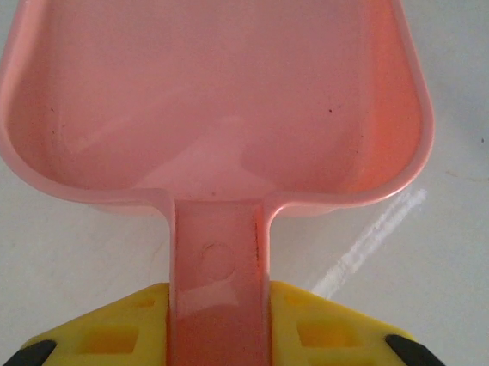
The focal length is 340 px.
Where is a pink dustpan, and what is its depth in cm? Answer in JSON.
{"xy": [218, 100], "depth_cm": 14.1}
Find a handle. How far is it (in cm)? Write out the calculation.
Location: (220, 339)
Opposite edges: (170, 292), (267, 292)
Span in the image = 267 - 170 = 97 px
Actual span ≈ 2.3 cm
Distance = focal length × actual span / span in the image = 340 × 2.3 / 97 = 8.1 cm
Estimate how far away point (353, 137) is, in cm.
13.7
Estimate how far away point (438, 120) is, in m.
0.149
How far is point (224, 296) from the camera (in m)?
0.081
